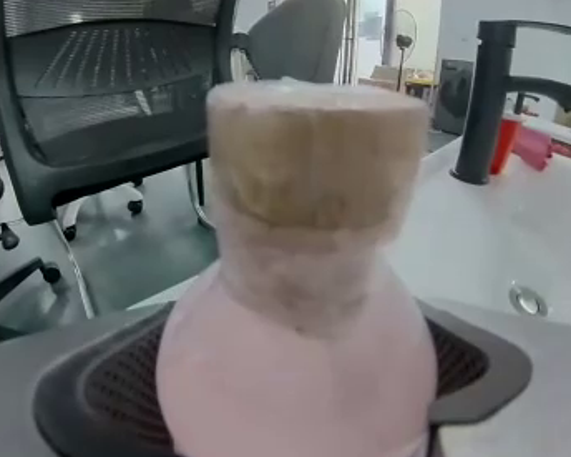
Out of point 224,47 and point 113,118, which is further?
point 224,47

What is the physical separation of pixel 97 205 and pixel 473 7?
4.33 meters

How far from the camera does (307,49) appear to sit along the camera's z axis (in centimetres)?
58.9

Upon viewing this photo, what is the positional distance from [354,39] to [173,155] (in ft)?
16.12

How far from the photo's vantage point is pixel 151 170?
406 millimetres

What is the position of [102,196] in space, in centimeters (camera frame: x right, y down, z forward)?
(-94.0, -12.8, 111.6)

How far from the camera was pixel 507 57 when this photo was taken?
16.0 cm

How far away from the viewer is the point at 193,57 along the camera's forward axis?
40.5 cm

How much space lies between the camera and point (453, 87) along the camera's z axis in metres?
2.18

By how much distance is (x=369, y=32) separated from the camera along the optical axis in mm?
3467

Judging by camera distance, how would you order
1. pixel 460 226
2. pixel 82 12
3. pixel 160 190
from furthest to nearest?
1. pixel 160 190
2. pixel 82 12
3. pixel 460 226

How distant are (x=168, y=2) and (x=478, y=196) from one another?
1.784 ft

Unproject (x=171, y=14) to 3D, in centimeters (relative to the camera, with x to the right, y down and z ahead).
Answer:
(-20.8, -36.7, 31.8)

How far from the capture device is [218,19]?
1.267 feet

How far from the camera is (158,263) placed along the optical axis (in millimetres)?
824

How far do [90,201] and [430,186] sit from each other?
141.3 centimetres

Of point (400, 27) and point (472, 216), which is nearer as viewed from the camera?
point (472, 216)

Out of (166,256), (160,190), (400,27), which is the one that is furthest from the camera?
(400,27)

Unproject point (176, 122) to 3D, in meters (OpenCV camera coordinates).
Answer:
(-0.208, -0.194, 0.420)

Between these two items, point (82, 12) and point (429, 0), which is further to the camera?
point (429, 0)

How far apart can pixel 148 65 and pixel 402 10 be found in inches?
175.10

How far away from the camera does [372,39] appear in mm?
3483

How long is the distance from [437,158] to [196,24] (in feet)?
1.60
